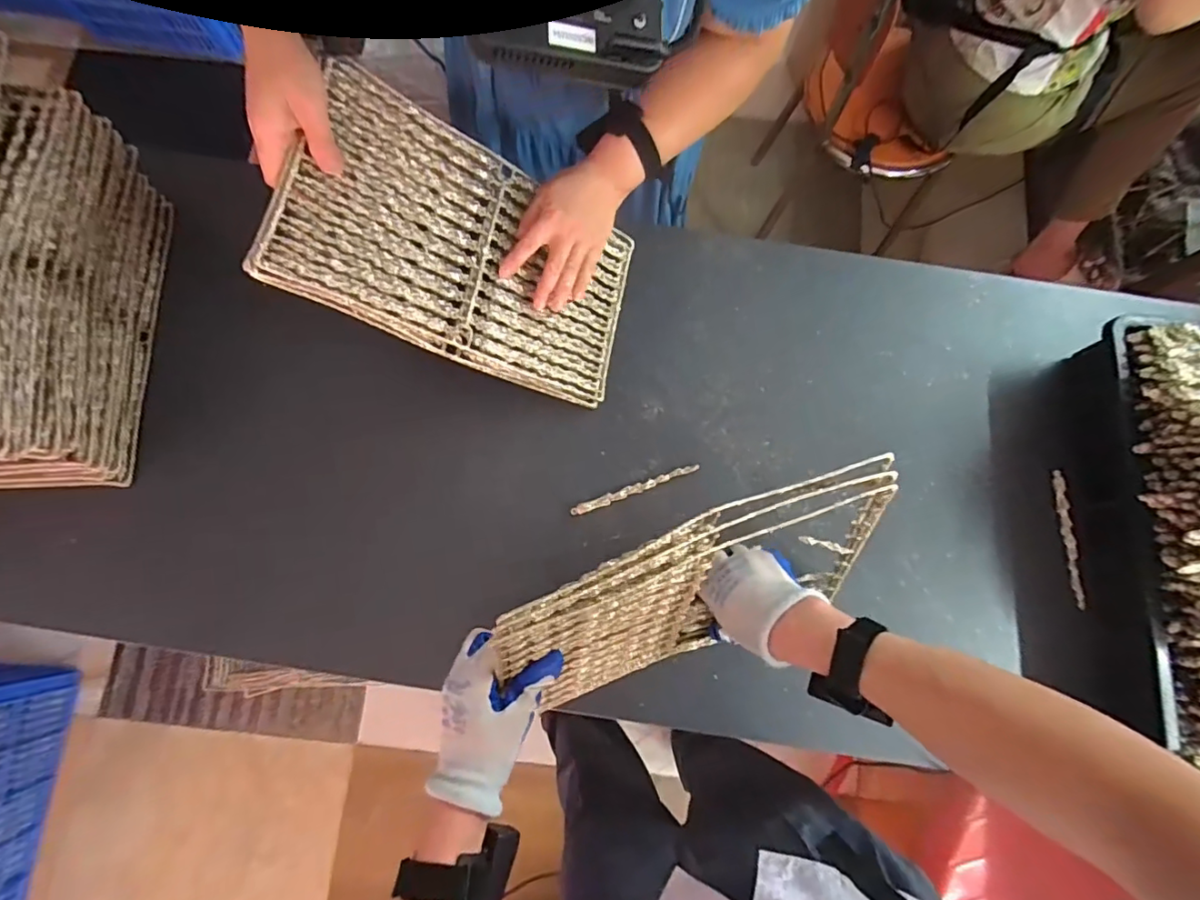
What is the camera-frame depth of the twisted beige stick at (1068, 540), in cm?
64.0
